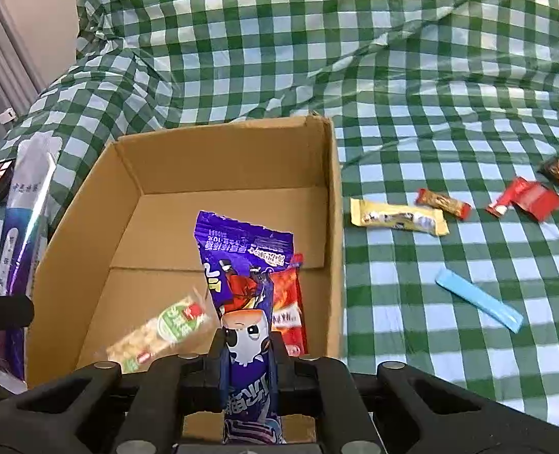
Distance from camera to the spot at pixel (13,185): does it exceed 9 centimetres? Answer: yes
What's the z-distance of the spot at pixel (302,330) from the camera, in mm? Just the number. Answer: 333
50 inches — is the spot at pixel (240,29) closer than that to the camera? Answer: yes
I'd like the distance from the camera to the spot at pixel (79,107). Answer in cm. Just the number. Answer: 53
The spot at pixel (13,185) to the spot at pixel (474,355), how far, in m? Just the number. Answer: 0.40
